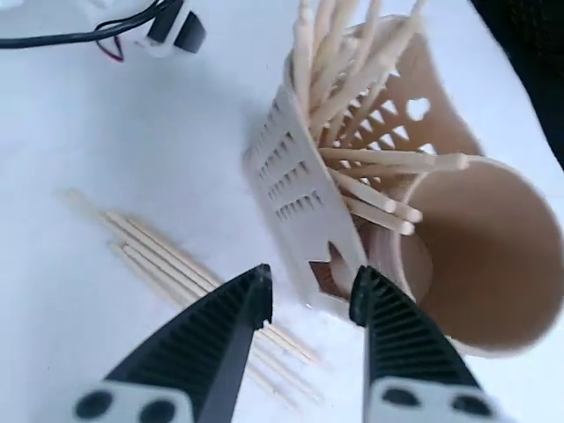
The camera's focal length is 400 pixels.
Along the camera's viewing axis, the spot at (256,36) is 13.2 inches out.
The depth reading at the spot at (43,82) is 11.5 inches.
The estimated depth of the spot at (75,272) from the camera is 11.1 inches.
